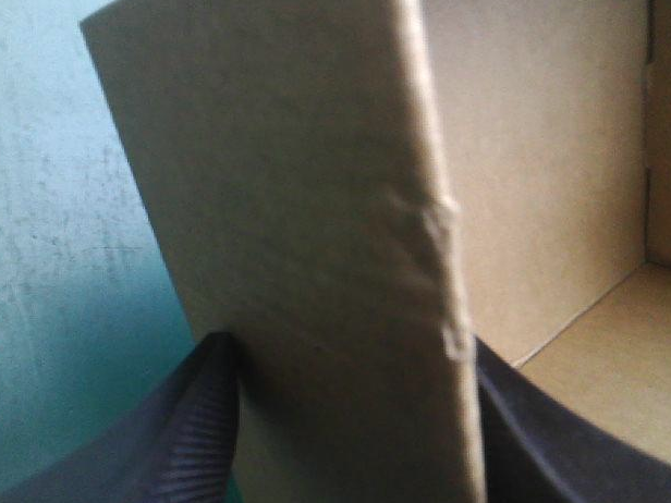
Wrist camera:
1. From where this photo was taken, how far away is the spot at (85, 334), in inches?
I'd estimate 11.8 in.
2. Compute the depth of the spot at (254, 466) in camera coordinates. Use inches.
5.6 in or so.
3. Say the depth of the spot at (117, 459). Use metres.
Roughly 0.073 m.
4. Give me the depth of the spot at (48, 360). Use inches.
Around 11.3 in.
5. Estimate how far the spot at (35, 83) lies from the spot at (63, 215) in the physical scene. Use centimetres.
I'd say 8.5 cm.
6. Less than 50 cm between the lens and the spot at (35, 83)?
Yes.
